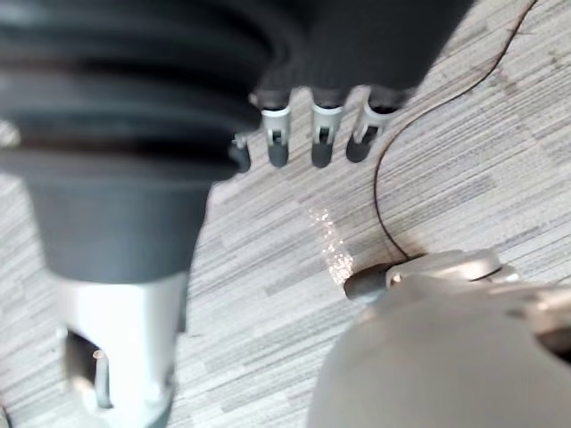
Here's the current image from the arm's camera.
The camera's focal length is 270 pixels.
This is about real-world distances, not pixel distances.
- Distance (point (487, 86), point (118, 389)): 28.2 in
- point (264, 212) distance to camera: 24.3 in
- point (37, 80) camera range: 2.9 in
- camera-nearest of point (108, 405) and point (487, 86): Point (108, 405)
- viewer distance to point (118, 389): 5.6 in
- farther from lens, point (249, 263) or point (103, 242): Point (249, 263)
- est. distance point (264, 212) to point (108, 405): 19.5 in
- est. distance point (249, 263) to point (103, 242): 21.5 in
